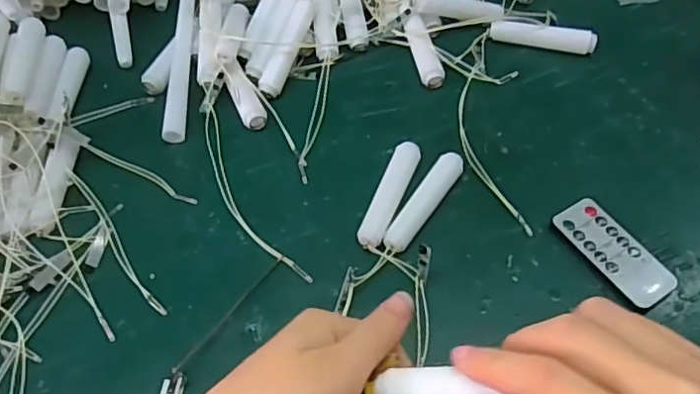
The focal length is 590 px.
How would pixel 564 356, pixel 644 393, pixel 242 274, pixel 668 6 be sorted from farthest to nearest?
pixel 668 6
pixel 242 274
pixel 564 356
pixel 644 393

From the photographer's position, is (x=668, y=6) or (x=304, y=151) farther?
(x=668, y=6)

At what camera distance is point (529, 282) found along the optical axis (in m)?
0.394

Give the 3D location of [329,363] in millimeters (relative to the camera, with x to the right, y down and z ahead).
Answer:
(-9, 70, 243)

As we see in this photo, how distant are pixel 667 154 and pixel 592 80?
95 mm

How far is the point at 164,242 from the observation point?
416 mm

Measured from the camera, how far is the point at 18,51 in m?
0.478

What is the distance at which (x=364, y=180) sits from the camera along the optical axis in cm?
44.2

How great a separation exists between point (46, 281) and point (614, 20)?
52.8 centimetres

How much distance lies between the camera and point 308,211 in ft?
1.405

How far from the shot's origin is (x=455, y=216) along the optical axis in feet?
1.387

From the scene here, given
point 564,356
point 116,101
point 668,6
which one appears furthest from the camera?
point 668,6

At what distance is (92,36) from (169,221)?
0.213 meters

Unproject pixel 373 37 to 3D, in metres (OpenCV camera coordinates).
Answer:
(0.021, -0.145, 0.535)

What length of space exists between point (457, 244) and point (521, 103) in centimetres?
15.7

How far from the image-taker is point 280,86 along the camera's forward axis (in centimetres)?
48.9

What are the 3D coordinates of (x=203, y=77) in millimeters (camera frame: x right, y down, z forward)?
(-119, -97, 477)

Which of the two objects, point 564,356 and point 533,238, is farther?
point 533,238

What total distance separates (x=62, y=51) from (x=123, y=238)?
0.638 ft

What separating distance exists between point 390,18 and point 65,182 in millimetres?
304

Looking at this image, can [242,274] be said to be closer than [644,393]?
No

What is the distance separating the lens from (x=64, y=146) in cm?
43.8

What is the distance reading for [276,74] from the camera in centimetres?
48.8
